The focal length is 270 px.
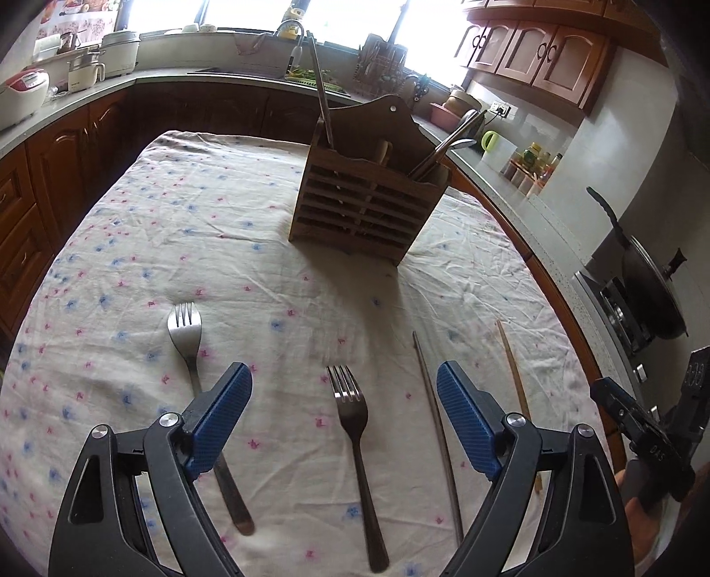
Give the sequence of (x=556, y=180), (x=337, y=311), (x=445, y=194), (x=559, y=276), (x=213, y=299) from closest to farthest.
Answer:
(x=213, y=299), (x=337, y=311), (x=559, y=276), (x=445, y=194), (x=556, y=180)

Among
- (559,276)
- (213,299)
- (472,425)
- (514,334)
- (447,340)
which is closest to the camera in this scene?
(472,425)

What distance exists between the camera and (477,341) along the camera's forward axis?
299 mm

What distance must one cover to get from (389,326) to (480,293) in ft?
0.624

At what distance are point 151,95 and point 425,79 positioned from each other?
1.477 meters

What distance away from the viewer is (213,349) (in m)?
0.194

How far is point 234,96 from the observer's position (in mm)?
930

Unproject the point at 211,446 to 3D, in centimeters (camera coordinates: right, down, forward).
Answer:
(-4.2, 5.0, 7.0)

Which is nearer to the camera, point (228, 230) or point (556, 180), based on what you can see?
point (228, 230)

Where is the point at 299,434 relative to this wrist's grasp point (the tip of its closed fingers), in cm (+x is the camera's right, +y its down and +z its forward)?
(-3.0, 6.7, 4.4)

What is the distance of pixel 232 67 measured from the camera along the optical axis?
1135 millimetres

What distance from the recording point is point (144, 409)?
143mm

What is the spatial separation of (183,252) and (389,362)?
23.0cm

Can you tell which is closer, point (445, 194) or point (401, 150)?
point (401, 150)

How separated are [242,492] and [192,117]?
1414 mm

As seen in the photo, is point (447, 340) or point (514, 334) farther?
point (514, 334)

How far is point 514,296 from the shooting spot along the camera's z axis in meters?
0.403

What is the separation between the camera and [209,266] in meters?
0.245

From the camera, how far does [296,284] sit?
0.267m

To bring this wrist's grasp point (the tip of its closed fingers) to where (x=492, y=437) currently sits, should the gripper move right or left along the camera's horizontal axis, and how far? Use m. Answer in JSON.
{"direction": "right", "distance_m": 0.045}

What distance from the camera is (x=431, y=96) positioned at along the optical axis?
1360mm

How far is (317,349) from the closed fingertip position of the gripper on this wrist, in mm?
100

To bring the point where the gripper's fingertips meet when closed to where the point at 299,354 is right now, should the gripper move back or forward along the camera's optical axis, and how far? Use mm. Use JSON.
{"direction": "forward", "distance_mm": 88}

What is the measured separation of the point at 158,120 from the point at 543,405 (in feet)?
5.411

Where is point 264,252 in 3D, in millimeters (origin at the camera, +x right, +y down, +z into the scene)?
(-81, -41, 280)

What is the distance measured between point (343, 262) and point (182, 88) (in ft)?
4.142

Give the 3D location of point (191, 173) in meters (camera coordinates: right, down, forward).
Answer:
(-0.227, -0.178, 0.343)
